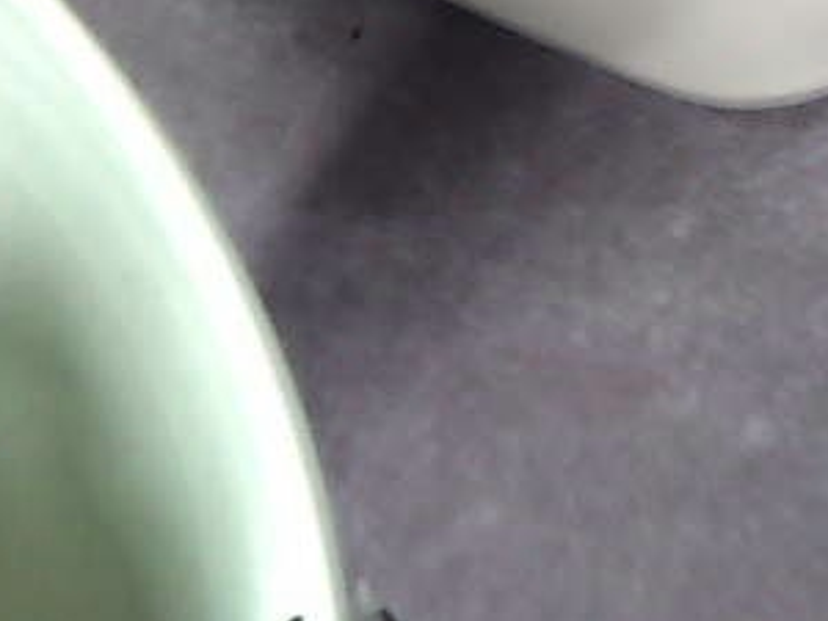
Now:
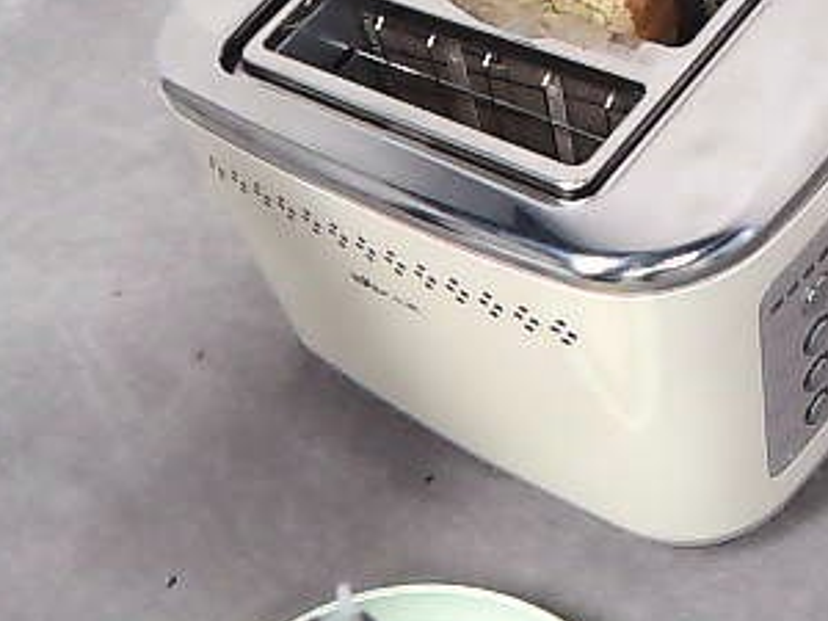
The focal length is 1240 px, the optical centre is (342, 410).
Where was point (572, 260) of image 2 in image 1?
out of view
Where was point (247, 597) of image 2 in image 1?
hidden
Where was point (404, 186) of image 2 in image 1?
out of view
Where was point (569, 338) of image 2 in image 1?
out of view
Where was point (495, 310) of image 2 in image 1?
out of view
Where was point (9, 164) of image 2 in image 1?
out of view
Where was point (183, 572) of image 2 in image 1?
hidden
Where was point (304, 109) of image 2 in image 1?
out of view
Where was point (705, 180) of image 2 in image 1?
out of view
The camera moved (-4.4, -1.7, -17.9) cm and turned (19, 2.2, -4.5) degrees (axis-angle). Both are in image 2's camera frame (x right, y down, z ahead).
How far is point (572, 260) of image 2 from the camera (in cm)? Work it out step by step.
Match in image 1: out of view, so can't triangulate
Depth ≈ 35.5 cm
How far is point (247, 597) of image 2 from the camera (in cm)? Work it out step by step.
Match in image 1: hidden, so can't triangulate
Depth ≈ 53.5 cm
